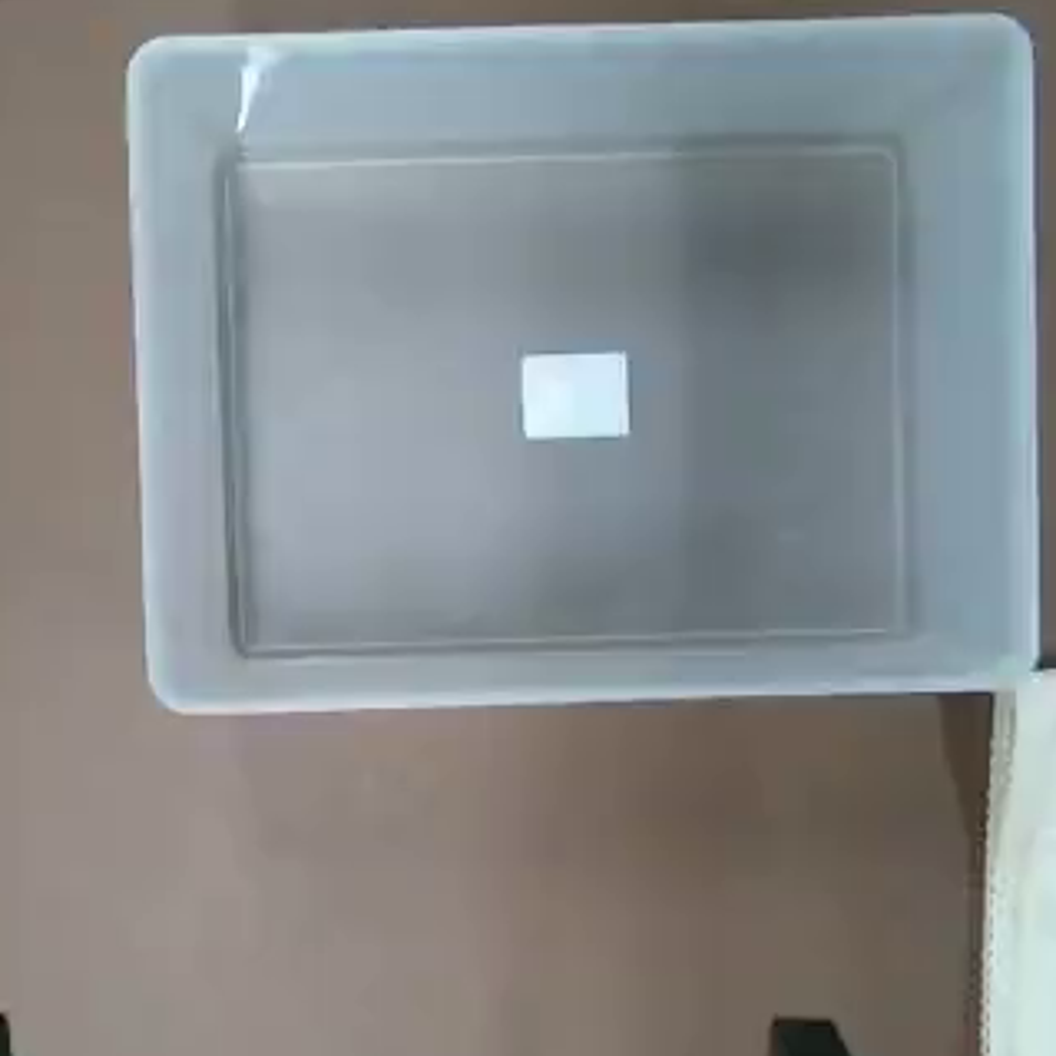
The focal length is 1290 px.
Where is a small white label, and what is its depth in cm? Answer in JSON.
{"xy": [574, 395], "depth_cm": 56.2}
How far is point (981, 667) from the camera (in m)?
0.473
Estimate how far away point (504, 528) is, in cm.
56.5
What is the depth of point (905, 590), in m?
0.565
